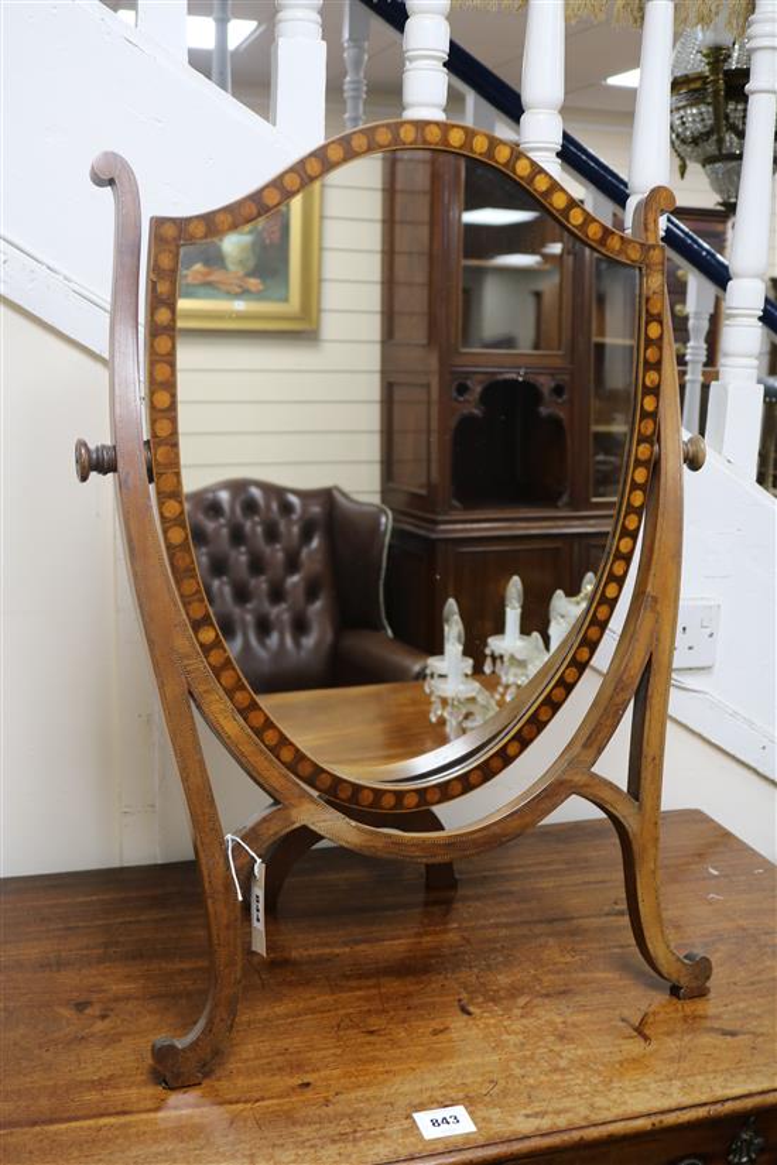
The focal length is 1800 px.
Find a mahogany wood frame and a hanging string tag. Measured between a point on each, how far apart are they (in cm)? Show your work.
Mahogany wood frame: pixel (481, 750), depth: about 166.0 cm
Hanging string tag: pixel (254, 894), depth: about 152.3 cm
Offset in the image plane: about 22.6 cm
Depth offset = 166.0 - 152.3 = 13.7 cm
Distance = sqrt(offset in the image plane^2 + depth offset^2) = sqrt(22.6^2 + 13.7^2) = 26.4 cm
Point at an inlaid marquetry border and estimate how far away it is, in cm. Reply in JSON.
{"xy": [174, 482], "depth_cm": 146.8}
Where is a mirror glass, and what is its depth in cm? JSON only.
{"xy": [401, 446], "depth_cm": 168.1}
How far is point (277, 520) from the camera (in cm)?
166.6
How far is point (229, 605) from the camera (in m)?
1.66
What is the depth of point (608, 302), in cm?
165.3
